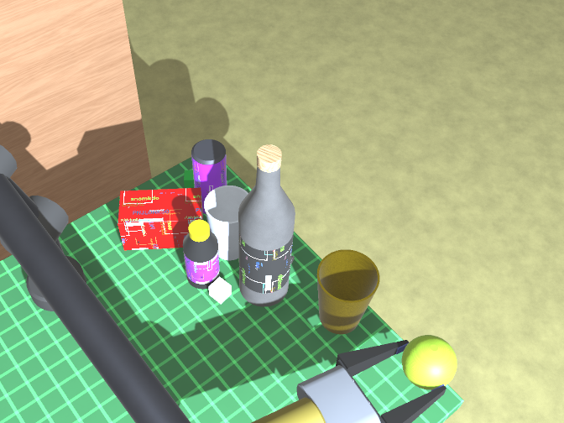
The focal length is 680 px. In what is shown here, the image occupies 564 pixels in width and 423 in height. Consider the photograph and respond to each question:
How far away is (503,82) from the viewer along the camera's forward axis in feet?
8.677

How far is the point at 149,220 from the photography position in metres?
1.037

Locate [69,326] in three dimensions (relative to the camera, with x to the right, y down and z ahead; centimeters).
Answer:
(-24.6, 13.3, 78.5)

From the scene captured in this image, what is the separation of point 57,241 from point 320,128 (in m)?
1.609

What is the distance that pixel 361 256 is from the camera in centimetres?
96.5

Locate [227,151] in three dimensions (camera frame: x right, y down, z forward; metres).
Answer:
(-0.191, -0.208, 2.364)

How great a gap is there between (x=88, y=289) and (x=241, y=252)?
231mm

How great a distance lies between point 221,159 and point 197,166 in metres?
0.039

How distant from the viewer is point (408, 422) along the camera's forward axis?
817mm

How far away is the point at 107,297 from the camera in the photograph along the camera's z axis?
103.4 centimetres

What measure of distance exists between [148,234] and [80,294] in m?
0.276

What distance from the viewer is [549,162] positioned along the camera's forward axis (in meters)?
2.397

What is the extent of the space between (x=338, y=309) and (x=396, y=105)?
1.724 metres

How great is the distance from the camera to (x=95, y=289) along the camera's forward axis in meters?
1.041

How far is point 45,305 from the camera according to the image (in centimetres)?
100.0

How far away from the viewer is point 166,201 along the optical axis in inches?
41.74

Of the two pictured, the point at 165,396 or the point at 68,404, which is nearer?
the point at 165,396

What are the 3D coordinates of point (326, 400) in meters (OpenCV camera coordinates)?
(0.052, 0.224, 0.808)

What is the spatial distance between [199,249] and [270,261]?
0.110m
